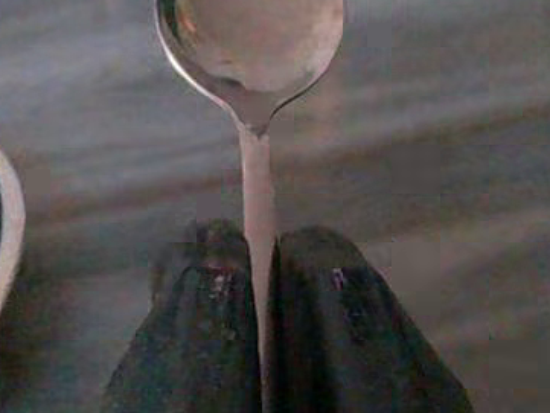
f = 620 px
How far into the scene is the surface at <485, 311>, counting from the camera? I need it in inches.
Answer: 5.8
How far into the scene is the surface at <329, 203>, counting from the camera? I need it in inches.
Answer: 7.1
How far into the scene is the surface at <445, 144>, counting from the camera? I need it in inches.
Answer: 7.9
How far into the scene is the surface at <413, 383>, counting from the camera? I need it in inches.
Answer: 2.6
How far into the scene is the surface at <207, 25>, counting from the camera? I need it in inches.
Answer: 4.8
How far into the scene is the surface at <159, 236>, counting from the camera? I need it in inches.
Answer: 6.8
